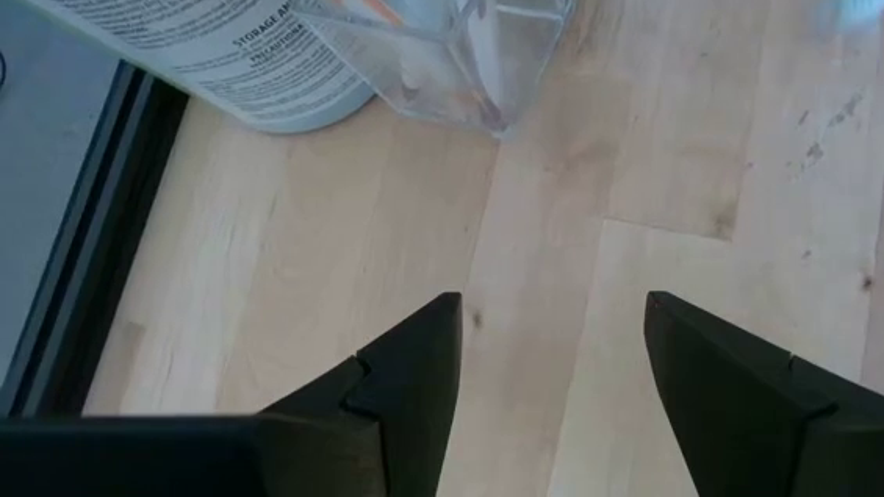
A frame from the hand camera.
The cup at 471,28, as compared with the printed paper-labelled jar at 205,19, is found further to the right in the image.
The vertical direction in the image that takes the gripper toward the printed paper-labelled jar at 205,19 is up.
